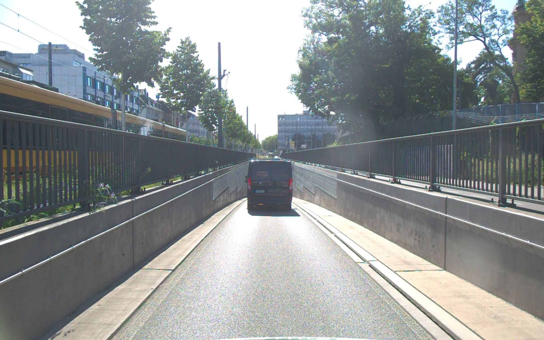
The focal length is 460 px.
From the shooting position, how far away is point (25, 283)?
373 cm

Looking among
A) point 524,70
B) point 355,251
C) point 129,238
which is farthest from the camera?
point 524,70

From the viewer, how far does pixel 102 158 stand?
20.3ft

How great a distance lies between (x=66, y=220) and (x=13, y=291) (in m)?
1.25

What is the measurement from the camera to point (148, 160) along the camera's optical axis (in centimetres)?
872

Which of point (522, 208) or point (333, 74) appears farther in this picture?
point (333, 74)

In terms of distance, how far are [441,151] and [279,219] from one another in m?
8.58

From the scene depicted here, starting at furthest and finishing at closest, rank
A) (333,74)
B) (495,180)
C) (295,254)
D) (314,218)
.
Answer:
(333,74)
(314,218)
(295,254)
(495,180)

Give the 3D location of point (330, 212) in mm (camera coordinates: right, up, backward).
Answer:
(2209, -1743, -18570)

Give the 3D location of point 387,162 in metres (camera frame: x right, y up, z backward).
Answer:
(2.81, 0.11, -11.64)

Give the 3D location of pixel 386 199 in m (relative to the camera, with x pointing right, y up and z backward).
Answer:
(2.61, -0.73, -10.83)

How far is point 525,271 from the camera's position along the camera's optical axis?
16.7 ft

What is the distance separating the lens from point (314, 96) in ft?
195

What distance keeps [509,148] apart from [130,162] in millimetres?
5649

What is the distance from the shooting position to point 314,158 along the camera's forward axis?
93.4ft

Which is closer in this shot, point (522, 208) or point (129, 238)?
point (522, 208)

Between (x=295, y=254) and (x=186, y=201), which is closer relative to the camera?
(x=295, y=254)

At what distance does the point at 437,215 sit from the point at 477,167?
1237 mm

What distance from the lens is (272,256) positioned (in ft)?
27.6

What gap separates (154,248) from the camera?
27.0 ft

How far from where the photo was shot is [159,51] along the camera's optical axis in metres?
11.7

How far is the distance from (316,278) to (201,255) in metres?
2.66

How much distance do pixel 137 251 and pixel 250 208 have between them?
1333cm
